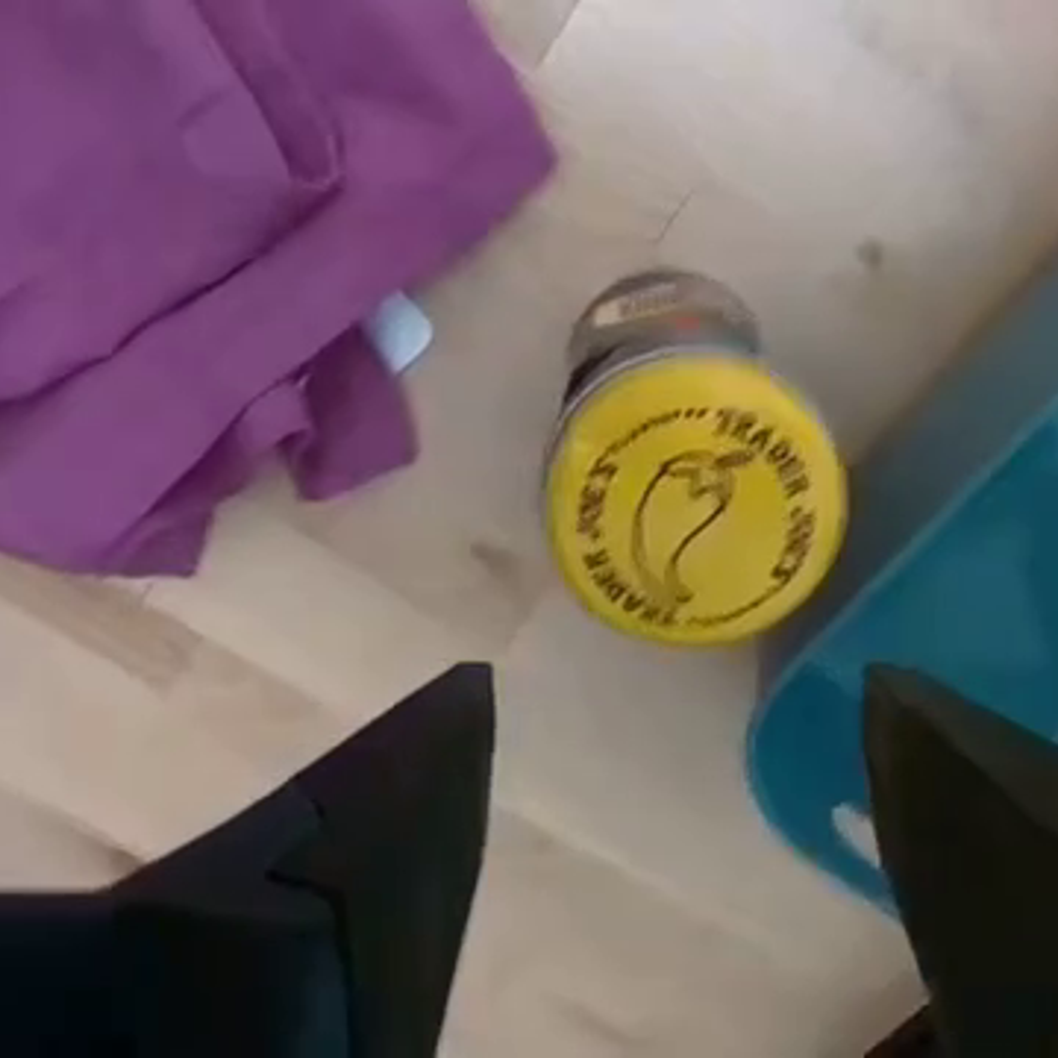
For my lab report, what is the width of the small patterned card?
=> no small patterned card in this image
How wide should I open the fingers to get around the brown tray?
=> no brown tray visible
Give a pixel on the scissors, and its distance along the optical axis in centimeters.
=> not in view
